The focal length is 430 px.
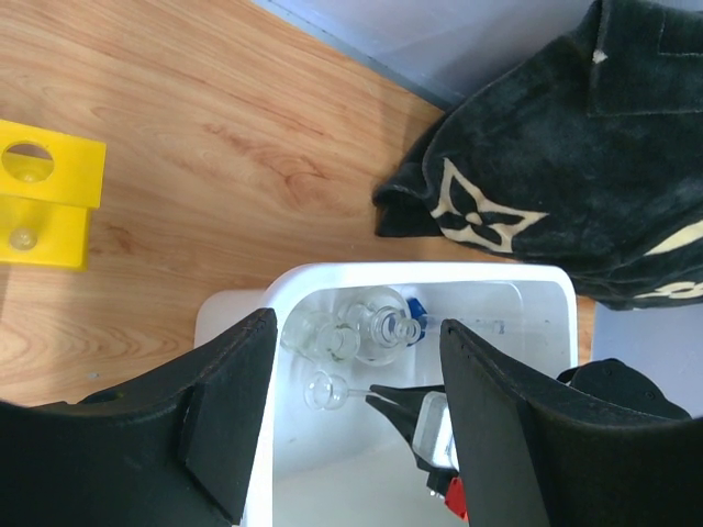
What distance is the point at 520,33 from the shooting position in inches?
17.20

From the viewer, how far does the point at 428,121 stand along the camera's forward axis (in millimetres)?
542

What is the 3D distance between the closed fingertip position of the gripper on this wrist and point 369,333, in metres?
0.267

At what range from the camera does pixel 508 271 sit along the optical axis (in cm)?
34.1

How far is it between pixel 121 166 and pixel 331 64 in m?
0.239

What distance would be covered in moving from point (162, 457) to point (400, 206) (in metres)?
0.443

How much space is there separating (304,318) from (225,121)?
19.1 centimetres

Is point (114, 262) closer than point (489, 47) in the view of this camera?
Yes

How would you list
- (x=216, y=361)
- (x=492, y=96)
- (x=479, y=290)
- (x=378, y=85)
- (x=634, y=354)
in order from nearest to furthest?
(x=216, y=361), (x=492, y=96), (x=479, y=290), (x=378, y=85), (x=634, y=354)

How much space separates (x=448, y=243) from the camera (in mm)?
567

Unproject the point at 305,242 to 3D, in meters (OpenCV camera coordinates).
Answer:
(-0.053, -0.026, 0.435)

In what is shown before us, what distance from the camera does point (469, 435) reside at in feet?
0.343

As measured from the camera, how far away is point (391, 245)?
50.6 centimetres

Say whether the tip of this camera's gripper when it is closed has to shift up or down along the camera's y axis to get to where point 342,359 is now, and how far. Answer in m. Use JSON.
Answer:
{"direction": "down", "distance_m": 0.059}

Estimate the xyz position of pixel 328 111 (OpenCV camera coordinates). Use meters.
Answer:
(-0.031, -0.164, 0.452)

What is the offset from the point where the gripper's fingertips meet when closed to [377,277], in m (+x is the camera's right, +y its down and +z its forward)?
(0.012, -0.013, 0.110)

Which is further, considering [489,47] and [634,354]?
[634,354]

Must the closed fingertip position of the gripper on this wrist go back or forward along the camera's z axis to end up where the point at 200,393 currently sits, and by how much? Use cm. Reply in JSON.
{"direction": "back", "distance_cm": 7.0}

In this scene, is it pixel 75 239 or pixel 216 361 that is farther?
pixel 75 239

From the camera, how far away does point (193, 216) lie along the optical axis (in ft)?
1.206

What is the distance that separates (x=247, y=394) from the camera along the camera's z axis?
0.369 ft

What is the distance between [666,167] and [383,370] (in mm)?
338

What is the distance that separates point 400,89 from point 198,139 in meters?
0.259

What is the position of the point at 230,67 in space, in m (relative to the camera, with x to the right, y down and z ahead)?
(-0.116, -0.181, 0.386)

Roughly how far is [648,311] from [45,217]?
953 mm

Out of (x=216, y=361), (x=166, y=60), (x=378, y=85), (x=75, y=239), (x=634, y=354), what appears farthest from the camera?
(x=634, y=354)

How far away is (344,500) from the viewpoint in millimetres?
395
